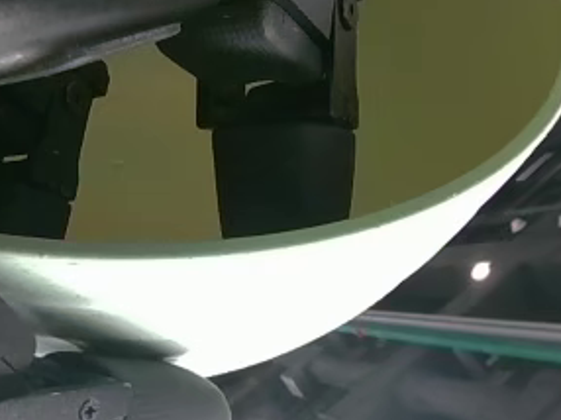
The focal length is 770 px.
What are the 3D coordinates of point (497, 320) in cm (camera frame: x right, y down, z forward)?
(135.2, 69.4, 485.2)

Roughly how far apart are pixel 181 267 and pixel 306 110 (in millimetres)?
40

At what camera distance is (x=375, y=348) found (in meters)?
5.93

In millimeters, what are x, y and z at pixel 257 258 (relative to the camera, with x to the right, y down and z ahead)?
(-3, 7, 107)

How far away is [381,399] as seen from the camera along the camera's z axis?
17.737 feet

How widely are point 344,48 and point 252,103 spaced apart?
0.02 metres

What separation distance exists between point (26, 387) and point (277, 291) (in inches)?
1.60

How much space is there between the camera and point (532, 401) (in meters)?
4.46

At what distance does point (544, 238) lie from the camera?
5617 mm

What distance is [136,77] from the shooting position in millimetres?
244

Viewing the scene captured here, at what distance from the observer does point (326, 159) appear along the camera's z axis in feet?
0.44

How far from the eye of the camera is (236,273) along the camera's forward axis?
110 millimetres

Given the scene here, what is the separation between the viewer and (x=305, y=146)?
132 millimetres

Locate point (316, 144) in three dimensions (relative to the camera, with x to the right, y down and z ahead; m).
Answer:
(0.006, -0.011, 0.132)

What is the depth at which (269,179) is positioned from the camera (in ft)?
0.43

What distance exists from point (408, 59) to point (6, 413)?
6.15 inches
